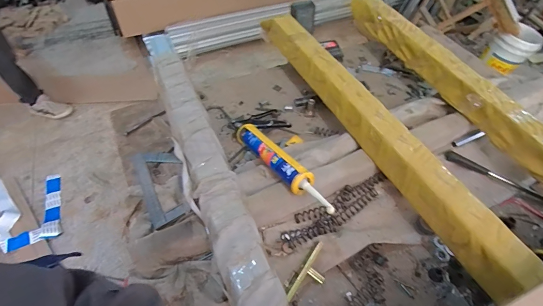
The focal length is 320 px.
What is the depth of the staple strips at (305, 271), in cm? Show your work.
Edges: (322, 245), (287, 298)
Real size ≈ 12.4 cm
Size in pixels = sqrt((322 - 287)^2 + (298 - 245)^2) = 64 px
Distance = focal length * real size / size in pixels = 320 * 12.4 / 64 = 62.0 cm
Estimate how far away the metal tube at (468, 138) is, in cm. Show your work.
Edges: (452, 146), (483, 132)
Real size ≈ 9.1 cm
Size in pixels = sqrt((483 - 452)^2 + (146 - 132)^2) = 34 px
Distance = focal length * real size / size in pixels = 320 * 9.1 / 34 = 85.6 cm
